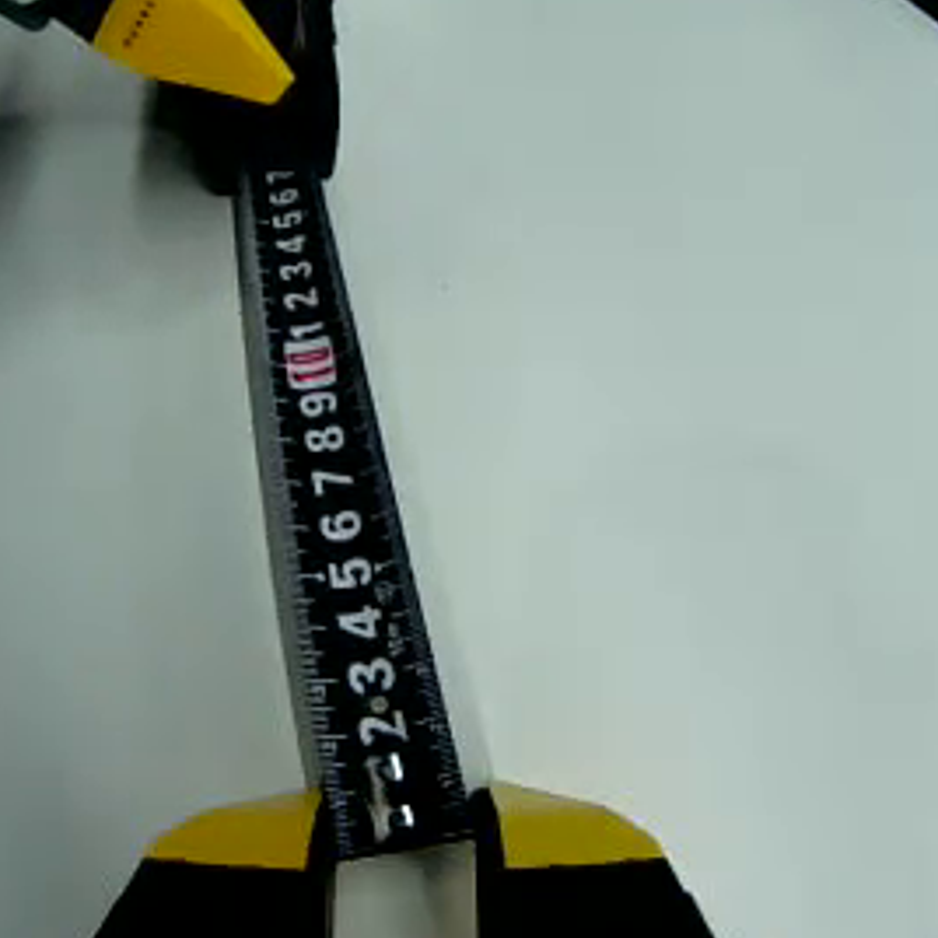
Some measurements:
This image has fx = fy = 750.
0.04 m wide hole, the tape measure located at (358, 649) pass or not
yes
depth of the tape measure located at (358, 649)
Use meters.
0.124
